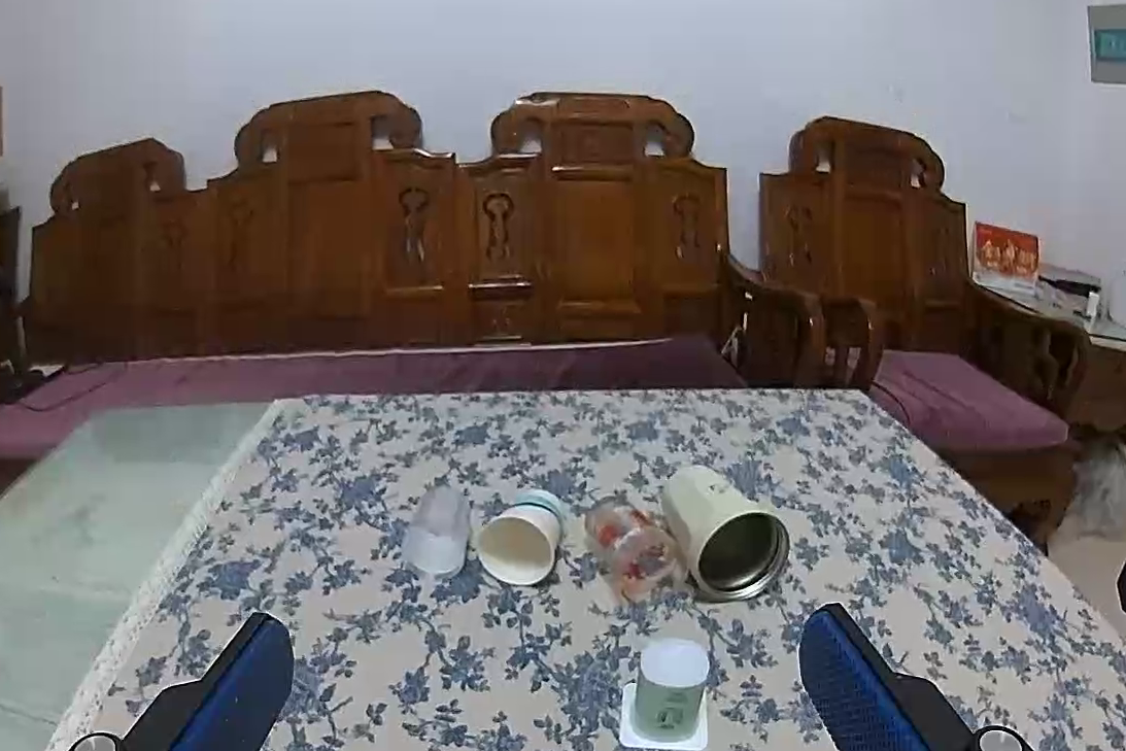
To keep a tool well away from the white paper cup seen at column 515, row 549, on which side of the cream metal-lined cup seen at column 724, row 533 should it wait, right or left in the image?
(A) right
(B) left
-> A
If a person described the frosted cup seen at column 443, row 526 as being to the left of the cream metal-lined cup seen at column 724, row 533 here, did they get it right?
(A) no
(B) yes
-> B
